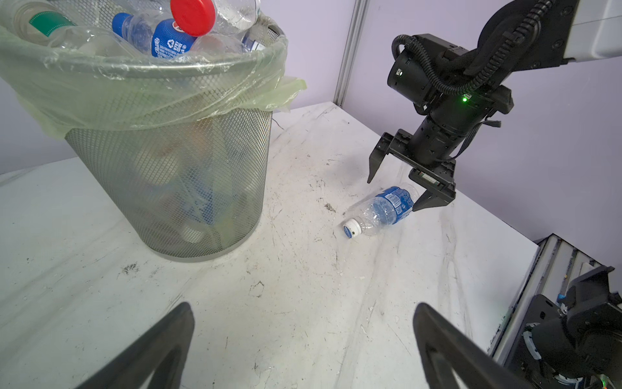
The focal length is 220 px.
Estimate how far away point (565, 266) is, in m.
0.461
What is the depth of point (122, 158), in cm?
20.8
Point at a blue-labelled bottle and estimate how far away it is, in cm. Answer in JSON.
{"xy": [387, 206], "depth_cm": 41.9}
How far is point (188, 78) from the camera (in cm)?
15.9
